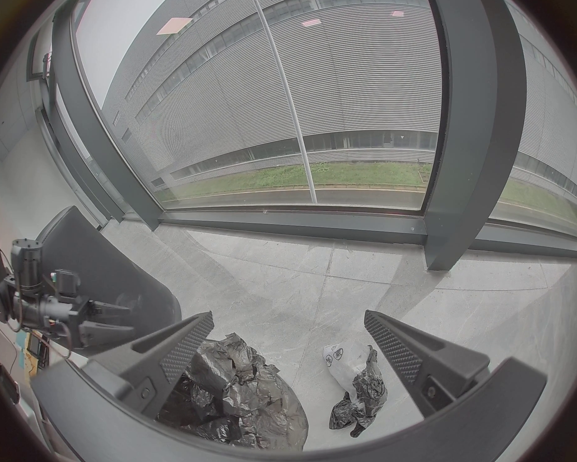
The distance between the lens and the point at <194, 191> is 697 mm.
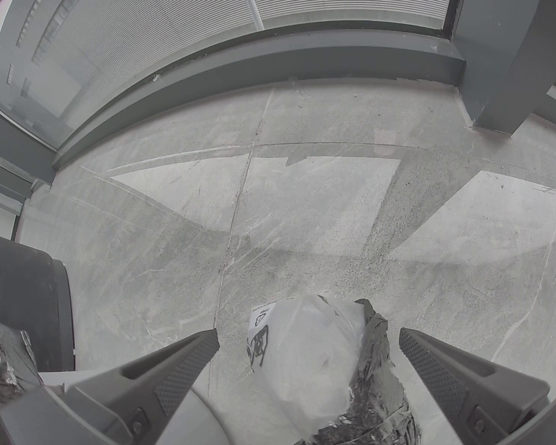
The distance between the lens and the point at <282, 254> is 170 mm.
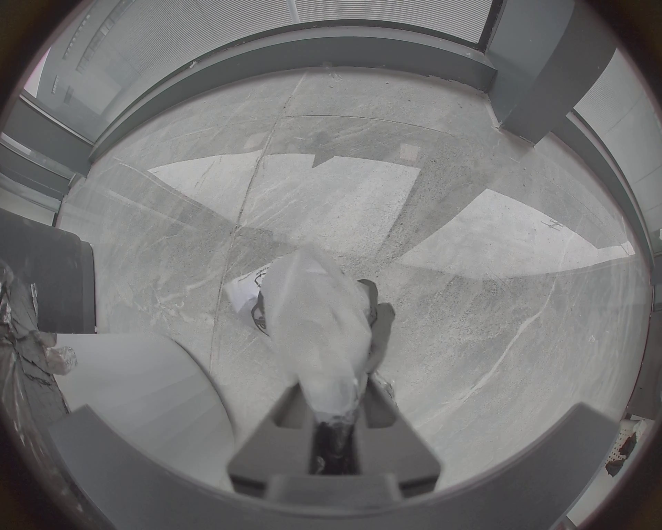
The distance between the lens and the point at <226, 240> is 162 mm.
